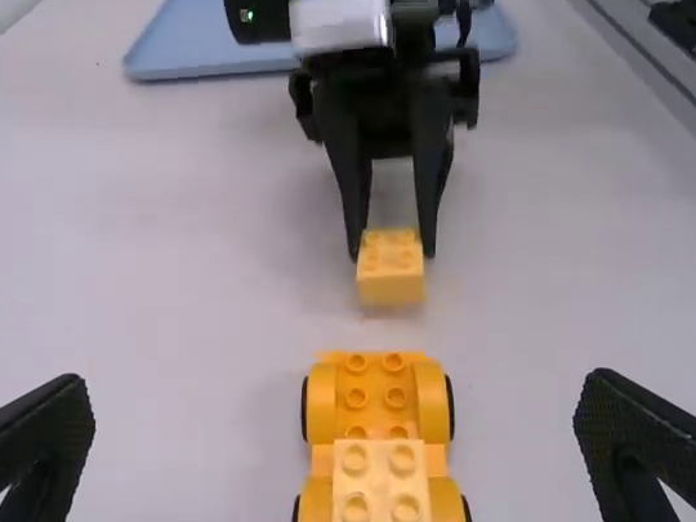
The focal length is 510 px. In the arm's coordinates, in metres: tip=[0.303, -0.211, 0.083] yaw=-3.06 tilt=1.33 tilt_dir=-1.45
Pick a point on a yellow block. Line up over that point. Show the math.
Yellow block: at (389, 263)
Spot straight below the gripper: below the picture
Gap right in the picture ≈ 0.015 m
Gap up in the picture ≈ 0.122 m
Picture right, in the arm's axes = (cos(yaw), sin(yaw)) = (cos(-3.06), sin(-3.06)) = (-0.997, -0.082)
Picture up, in the arm's axes = (-sin(yaw), cos(yaw)) = (0.082, -0.997)
Move = gap right × picture right + gap up × picture up = 0.015 × (-0.997, -0.082) + 0.122 × (0.082, -0.997) = (-0.005, -0.123) m
New position = tip + move = (0.303, -0.211) + (-0.005, -0.123) = (0.298, -0.334) m
Length of the move = √((-0.005)² + (-0.123)²) = 0.123 m
Lined up before moving (within 0.02 m)? 0.123 ≥ 0.02, so no
